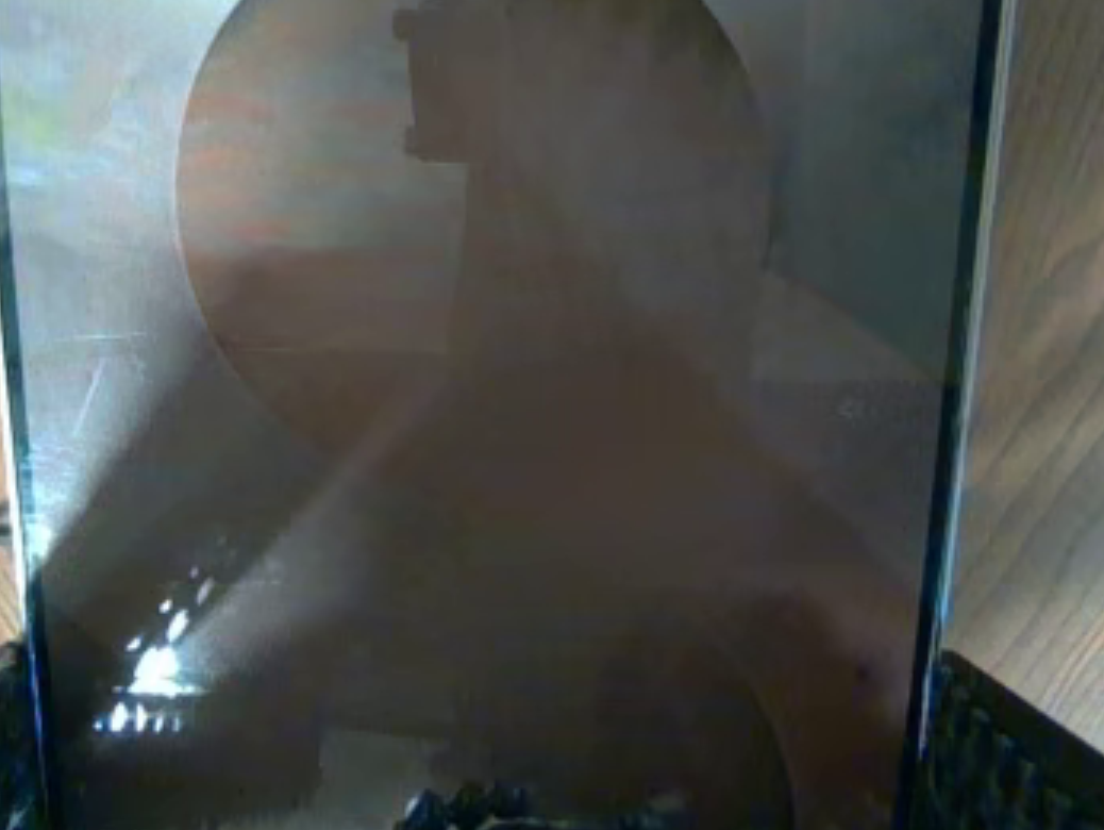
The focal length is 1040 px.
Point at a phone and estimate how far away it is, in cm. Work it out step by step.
Pixel: (489, 55)
Edges: (4, 339), (968, 339)
Span in pixels = 968 - 4 = 964 px
Physical span ≈ 7.5 cm
Depth = focal length × physical span / span in pixels = 1040 × 7.5 / 964 = 8.1 cm
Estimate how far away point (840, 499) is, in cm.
8.3
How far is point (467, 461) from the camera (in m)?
0.083
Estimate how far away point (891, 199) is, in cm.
7.8
